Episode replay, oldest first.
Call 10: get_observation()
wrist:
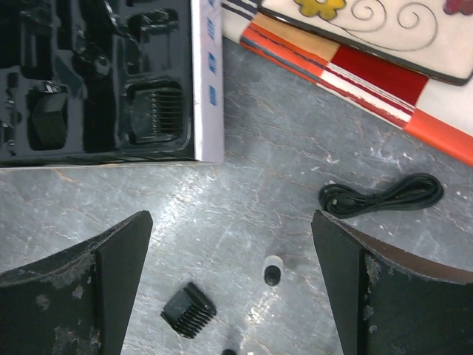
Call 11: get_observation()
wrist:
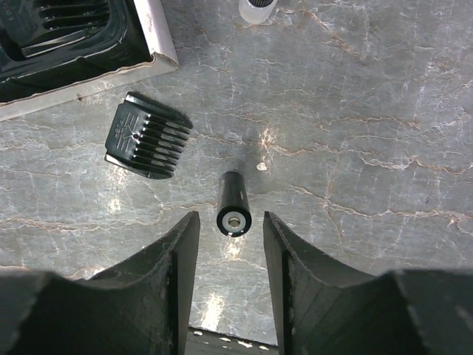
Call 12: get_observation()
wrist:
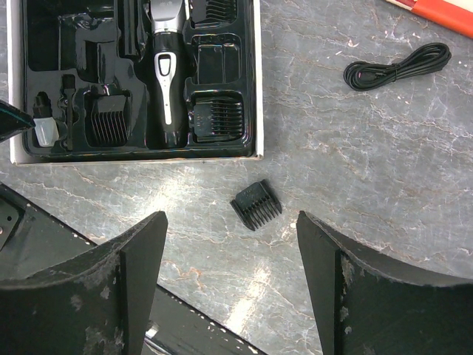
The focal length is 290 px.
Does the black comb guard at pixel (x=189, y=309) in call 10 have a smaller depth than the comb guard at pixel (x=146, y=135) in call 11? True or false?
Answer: false
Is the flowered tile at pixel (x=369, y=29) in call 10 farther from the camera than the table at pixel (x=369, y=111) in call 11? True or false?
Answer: true
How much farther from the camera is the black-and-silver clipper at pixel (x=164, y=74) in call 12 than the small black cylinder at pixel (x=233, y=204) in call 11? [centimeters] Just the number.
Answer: 15.9
